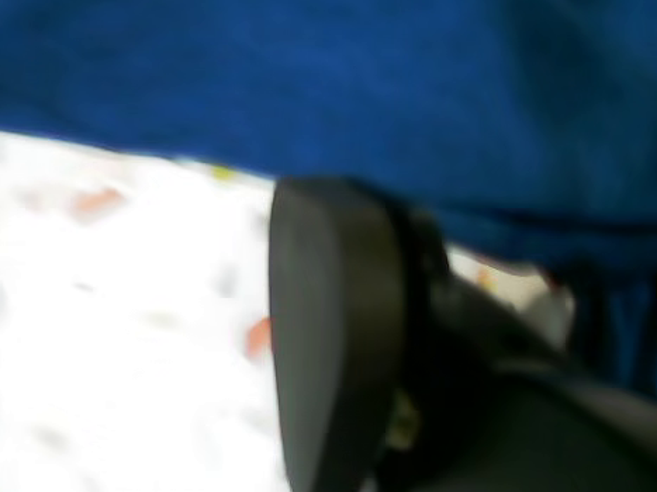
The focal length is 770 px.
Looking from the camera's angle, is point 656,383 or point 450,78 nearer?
point 450,78

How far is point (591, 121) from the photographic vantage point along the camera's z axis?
0.28m

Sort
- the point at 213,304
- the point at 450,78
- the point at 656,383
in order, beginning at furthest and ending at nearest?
the point at 656,383
the point at 450,78
the point at 213,304

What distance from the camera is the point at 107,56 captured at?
0.587 ft

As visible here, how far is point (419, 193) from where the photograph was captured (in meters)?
0.25

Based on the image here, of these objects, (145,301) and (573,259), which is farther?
(573,259)

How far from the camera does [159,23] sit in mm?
186

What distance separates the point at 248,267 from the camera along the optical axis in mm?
217

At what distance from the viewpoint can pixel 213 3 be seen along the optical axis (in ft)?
0.64

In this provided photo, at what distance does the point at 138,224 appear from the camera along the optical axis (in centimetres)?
19.3

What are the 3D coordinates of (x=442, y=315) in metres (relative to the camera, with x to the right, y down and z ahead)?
(0.011, 0.008, 0.088)

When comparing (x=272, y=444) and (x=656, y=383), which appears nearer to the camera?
(x=272, y=444)

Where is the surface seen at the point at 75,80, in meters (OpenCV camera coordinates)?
(-0.060, -0.040, 0.175)

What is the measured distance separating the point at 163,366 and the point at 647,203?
0.18 metres

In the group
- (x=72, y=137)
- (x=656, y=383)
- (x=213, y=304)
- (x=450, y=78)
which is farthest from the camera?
(x=656, y=383)

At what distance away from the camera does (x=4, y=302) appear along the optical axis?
6.70 inches

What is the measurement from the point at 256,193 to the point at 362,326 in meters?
0.14

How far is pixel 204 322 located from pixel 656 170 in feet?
0.57

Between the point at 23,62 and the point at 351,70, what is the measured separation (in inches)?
3.79

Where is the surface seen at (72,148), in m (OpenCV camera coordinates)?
(-0.062, -0.024, 0.179)

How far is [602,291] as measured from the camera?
301 mm

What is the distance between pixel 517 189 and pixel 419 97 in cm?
4.7

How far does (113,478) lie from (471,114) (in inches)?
6.08
